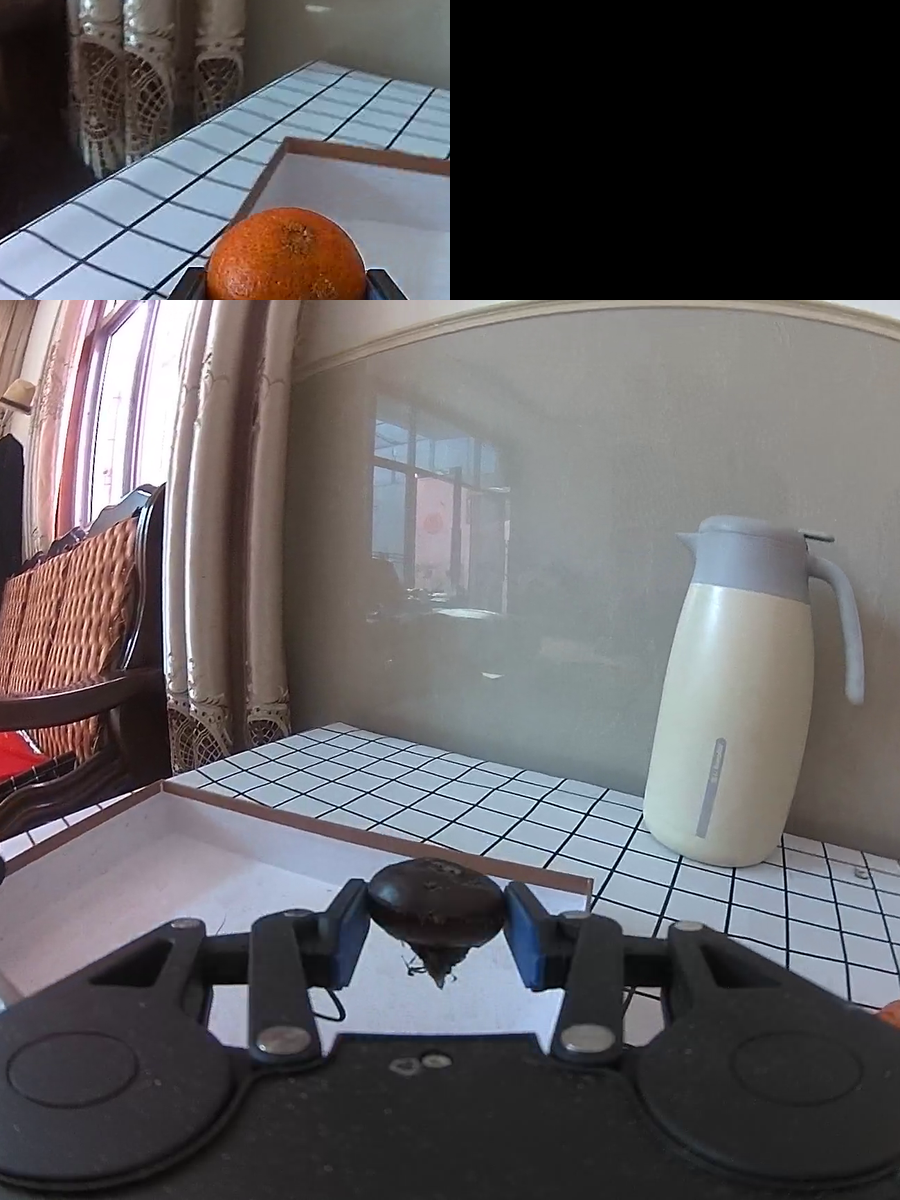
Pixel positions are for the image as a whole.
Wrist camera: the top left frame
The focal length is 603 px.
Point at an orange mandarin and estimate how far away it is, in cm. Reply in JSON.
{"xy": [286, 285], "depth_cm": 11.8}
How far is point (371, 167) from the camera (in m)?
0.340
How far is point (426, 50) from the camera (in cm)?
64.7
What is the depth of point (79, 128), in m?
0.694
